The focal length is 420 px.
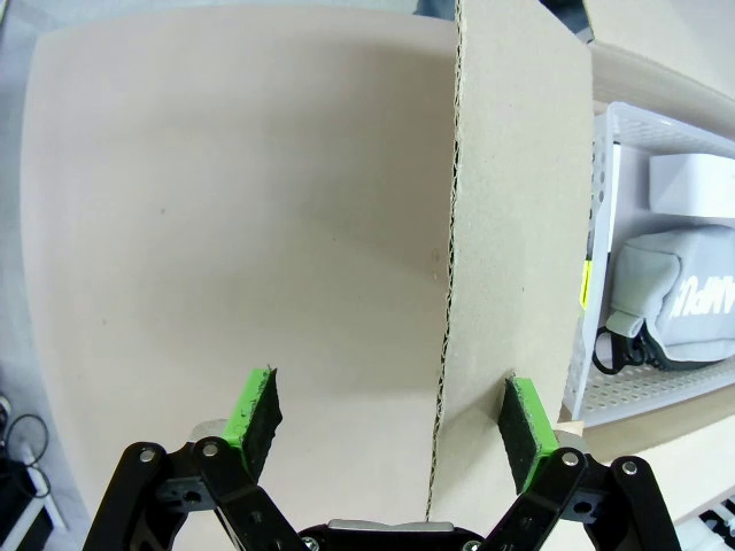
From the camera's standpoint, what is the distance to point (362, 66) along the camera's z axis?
255 mm

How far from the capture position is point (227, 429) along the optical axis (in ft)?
0.349

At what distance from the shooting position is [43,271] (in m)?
0.253

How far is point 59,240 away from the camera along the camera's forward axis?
0.250 m

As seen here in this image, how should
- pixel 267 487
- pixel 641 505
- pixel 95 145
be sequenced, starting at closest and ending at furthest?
pixel 641 505 < pixel 95 145 < pixel 267 487

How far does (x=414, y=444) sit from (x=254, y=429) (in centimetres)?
24.2

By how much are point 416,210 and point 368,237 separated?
3.8 centimetres

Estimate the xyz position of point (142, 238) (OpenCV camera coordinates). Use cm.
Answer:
(-15.6, -3.0, 26.0)

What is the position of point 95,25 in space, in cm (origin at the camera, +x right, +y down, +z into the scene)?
(-20.0, -18.9, 21.7)

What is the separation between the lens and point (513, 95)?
11.9 cm

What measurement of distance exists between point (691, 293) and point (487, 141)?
0.935 feet

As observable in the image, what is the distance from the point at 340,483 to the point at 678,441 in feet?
0.912

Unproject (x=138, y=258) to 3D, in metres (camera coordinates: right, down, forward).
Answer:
(-0.161, -0.016, 0.263)

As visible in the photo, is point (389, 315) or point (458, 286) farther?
point (389, 315)

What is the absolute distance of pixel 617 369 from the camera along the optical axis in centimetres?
32.5

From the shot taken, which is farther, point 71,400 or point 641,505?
point 71,400

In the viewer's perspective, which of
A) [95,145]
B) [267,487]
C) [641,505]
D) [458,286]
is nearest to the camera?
[641,505]

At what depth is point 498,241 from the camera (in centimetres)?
12.5

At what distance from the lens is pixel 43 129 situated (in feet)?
0.752

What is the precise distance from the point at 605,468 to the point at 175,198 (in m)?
0.277

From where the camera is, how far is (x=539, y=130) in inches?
5.00

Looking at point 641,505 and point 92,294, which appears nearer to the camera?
point 641,505

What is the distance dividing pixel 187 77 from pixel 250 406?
23.1 centimetres
